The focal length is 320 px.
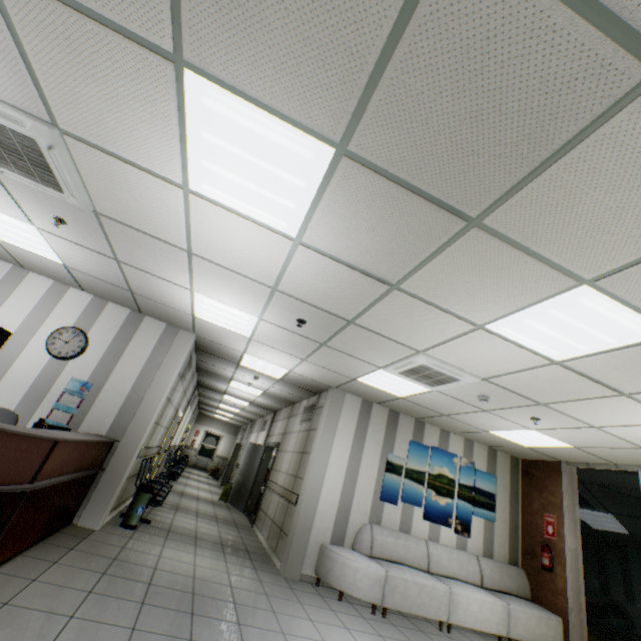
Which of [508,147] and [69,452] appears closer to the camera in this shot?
[508,147]

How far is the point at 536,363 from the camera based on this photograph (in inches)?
139

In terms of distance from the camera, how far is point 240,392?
1032cm

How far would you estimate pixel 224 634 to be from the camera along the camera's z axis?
3.09 metres

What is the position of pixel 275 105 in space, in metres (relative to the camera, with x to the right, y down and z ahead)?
(-0.25, -1.22, 1.83)

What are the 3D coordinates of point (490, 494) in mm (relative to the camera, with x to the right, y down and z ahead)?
(3751, 3840, 7082)

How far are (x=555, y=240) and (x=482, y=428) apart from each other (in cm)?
524

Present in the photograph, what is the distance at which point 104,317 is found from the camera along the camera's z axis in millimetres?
5750

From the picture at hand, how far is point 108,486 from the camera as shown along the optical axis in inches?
195

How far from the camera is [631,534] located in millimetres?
5496

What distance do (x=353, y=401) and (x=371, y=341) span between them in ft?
9.64

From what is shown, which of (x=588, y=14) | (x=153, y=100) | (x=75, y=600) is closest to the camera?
(x=588, y=14)

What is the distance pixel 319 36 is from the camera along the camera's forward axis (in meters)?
1.49

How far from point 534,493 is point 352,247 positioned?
7671mm

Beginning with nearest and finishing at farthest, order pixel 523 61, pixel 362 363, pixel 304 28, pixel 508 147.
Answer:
pixel 523 61 → pixel 304 28 → pixel 508 147 → pixel 362 363

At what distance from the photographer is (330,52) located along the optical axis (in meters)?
1.53

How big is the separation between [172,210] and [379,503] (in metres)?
6.16

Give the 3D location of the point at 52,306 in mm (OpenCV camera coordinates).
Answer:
(-4634, -234, 5543)

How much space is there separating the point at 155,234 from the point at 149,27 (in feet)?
6.70

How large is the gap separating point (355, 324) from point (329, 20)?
290 centimetres

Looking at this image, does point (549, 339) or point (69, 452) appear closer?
point (549, 339)

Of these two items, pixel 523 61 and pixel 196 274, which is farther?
pixel 196 274

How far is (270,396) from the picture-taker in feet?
31.1
